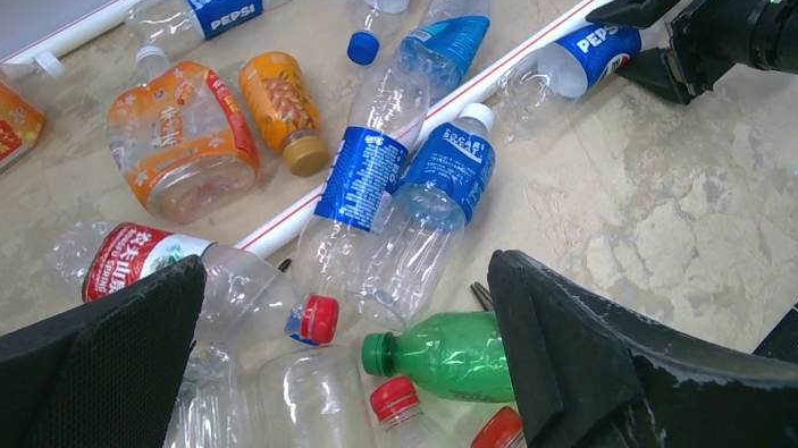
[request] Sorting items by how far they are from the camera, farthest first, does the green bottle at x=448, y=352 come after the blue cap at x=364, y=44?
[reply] yes
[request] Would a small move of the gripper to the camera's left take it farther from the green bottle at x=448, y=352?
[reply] yes
